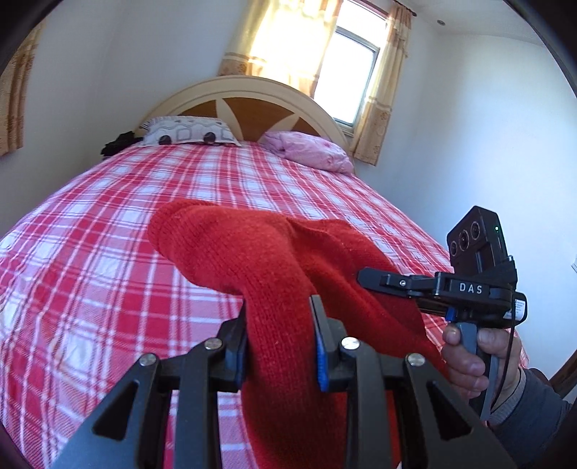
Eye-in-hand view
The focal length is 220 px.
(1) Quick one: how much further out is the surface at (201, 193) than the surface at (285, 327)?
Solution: ~49.8cm.
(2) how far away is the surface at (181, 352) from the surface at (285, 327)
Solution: ~19.6cm.
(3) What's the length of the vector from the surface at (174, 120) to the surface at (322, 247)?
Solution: ~132.3cm.
